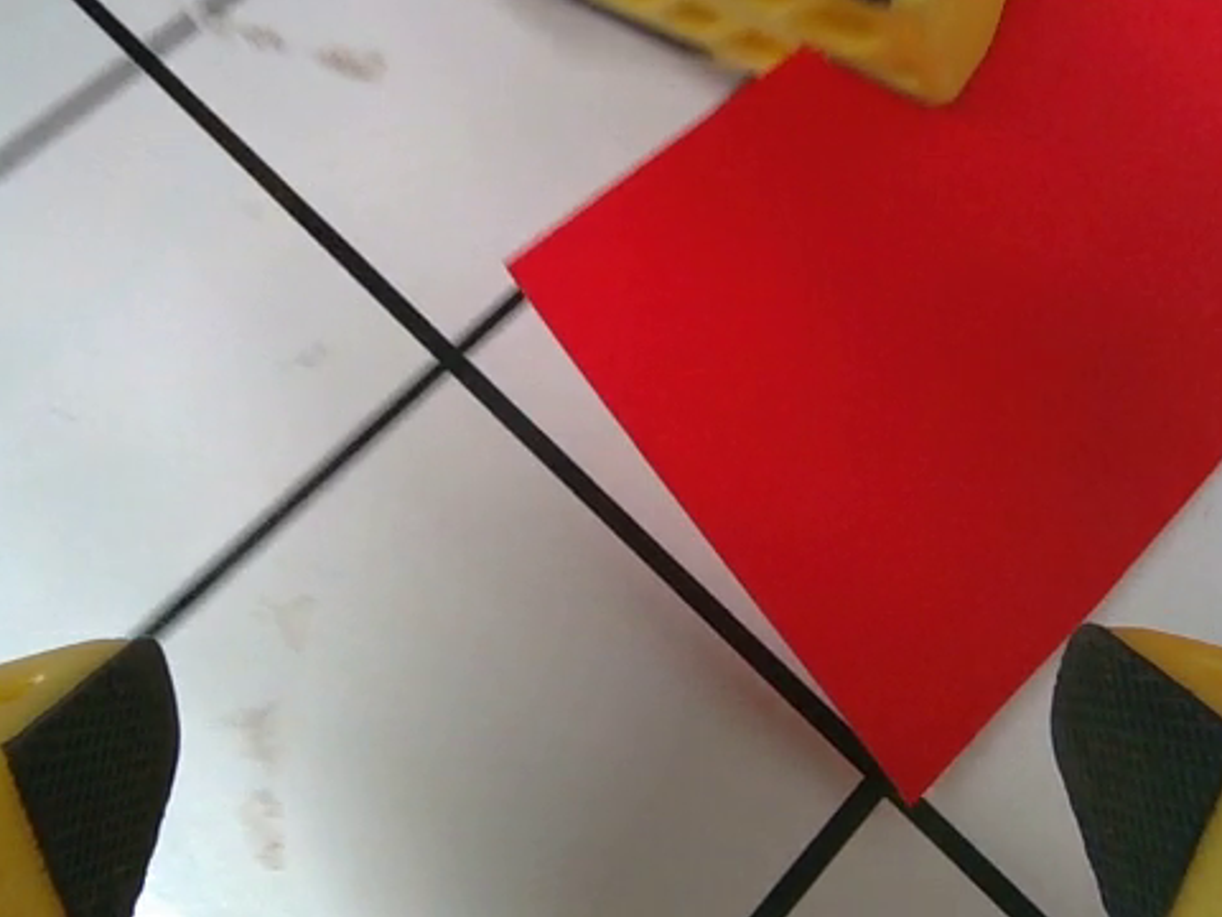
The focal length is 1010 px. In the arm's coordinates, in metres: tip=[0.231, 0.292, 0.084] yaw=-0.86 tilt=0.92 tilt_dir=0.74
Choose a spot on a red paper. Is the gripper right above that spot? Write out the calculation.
Red paper: pixel (930, 357)
Spot straight below the gripper: (631, 741)
Gap right in the image ≈ 0.050 m
Gap up in the image ≈ 0.055 m
Image right, in the arm's axes = (cos(yaw), sin(yaw)) = (cos(-0.86), sin(-0.86)) = (0.652, -0.758)
Image up, in the arm's axes = (-sin(yaw), cos(yaw)) = (0.758, 0.652)
Move = gap right × image right + gap up × image up = 0.050 × (0.652, -0.758) + 0.055 × (0.758, 0.652) = (0.074, -0.002) m
Target = tip + move = (0.231, 0.292) + (0.074, -0.002) = (0.305, 0.290) m
Length of the move = √(0.074² + (-0.002)²) = 0.074 m
Lined up (within 0.02 m)? 0.074 ≥ 0.02, so no
